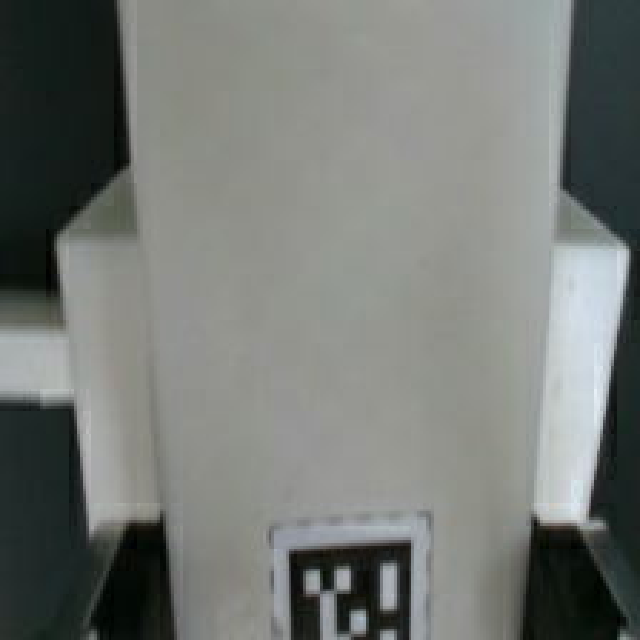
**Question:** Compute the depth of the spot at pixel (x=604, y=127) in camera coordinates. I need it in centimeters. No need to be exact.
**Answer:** 23 cm

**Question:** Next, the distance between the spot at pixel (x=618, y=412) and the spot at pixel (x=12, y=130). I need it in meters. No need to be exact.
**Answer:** 0.33 m

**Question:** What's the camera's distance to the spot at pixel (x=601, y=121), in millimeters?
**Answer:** 226 mm

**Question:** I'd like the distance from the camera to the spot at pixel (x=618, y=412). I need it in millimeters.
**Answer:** 256 mm

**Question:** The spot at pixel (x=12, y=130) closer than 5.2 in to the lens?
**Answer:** no

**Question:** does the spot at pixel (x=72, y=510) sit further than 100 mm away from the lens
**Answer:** yes

